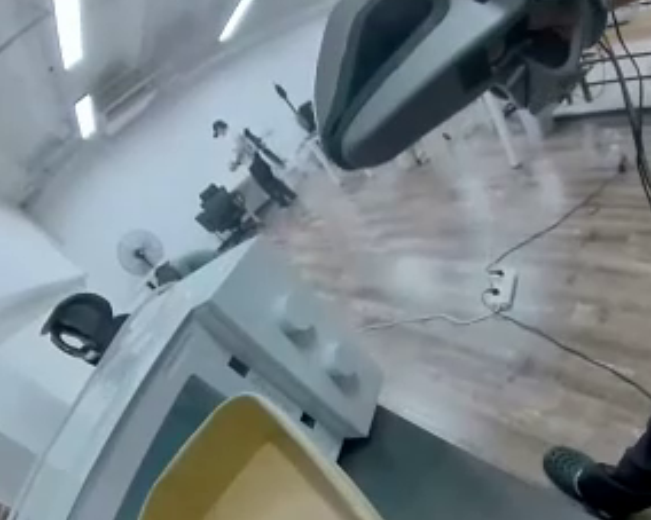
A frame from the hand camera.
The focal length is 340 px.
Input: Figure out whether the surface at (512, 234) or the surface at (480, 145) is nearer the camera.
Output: surface at (512, 234)
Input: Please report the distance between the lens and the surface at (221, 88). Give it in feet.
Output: 16.8
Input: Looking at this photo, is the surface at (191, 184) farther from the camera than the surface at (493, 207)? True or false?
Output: True.
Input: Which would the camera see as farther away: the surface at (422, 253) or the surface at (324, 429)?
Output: surface at (422, 253)
